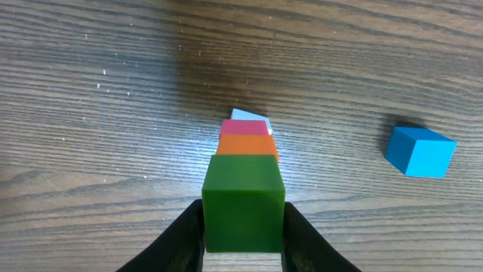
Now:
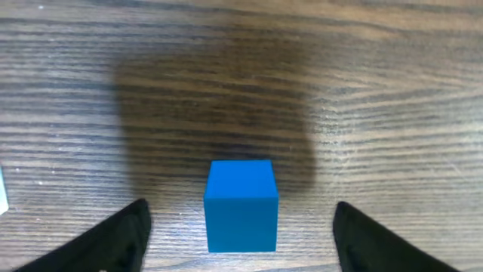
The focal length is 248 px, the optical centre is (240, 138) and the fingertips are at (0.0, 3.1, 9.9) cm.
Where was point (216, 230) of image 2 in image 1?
[418, 160]
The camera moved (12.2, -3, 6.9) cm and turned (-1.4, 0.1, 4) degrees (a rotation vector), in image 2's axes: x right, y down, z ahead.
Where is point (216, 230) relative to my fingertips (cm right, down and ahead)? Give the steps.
In image 1: (418, 160)
Lens distortion: small
Without the rotation = (418, 160) rotated by (1.4, -0.1, -4) degrees = (418, 141)
Disparity in x = 418 - 216 = 202 px
Pixels from centre = 418 - 240 = 178 px
Depth = (focal length * move right - pixels from centre * move ahead) / disparity = (248 * 12.2 - 178 * 6.9) / 202 = (3025.6 - 1228.2) / 202 = 1797.4 / 202 = 8.9 cm
Right of the camera = (x - centre x) * depth / focal length = (216 - 240) * 8.9 / 248 = -0.9 cm
Down from the camera = (y - centre y) * depth / focal length = (230 - 138) * 8.9 / 248 = 3.3 cm
From the fingertips = (right, down, depth) - fingertips = (-0.9, 3.3, 8.9) - (0.0, 3.1, 9.9) = (-0.9, 0.2, -1.0) cm
If I closed now, would that point be between the fingertips? yes
